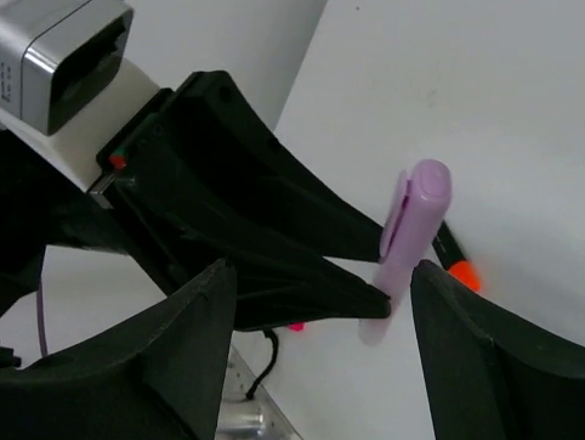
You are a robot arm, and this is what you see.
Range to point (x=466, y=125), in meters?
Somewhere near 0.542 m.
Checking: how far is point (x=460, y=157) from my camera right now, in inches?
Looks like 21.2 in.
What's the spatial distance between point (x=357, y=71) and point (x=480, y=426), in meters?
roughly 0.712 m
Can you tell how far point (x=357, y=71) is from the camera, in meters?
0.738 m.
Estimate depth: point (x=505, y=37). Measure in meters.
The depth is 0.526 m.
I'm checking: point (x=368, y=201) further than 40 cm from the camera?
Yes
